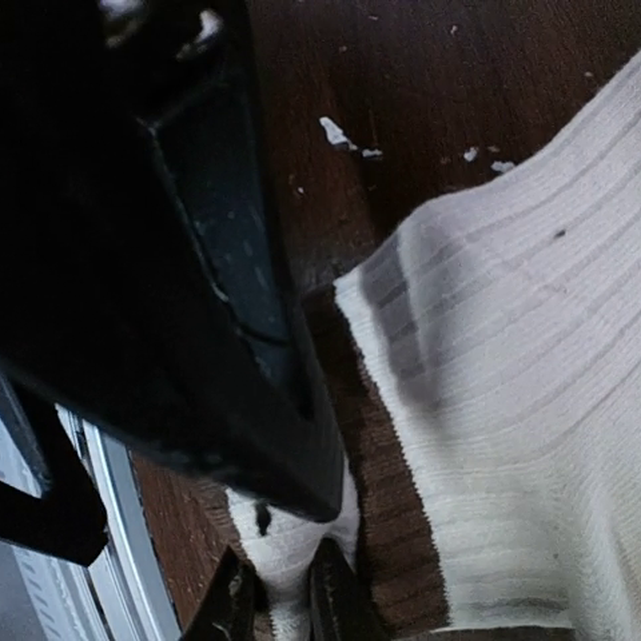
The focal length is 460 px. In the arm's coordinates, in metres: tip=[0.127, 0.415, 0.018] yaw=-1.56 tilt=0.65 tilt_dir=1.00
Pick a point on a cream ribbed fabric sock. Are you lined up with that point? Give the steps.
Cream ribbed fabric sock: pixel (525, 314)
Going straight down, the gripper lands at: (284, 561)
Offset right in the picture ~ 0.045 m
Offset up in the picture ~ 0.057 m
Picture right, in the arm's axes = (cos(yaw), sin(yaw)) = (cos(-1.56), sin(-1.56)) = (0.011, -1.000)
Picture up, in the arm's axes = (-sin(yaw), cos(yaw)) = (1.000, 0.011)
Move = offset right * picture right + offset up * picture up = 0.045 * (0.011, -1.000) + 0.057 * (1.000, 0.011) = (0.057, -0.044) m
Target = tip + move = (0.127, 0.415) + (0.057, -0.044) = (0.184, 0.371) m
Distance to move = sqrt(0.057**2 + (-0.044)**2) = 0.072 m
Lined up (within 0.02 m)? 0.072 >= 0.02, so no
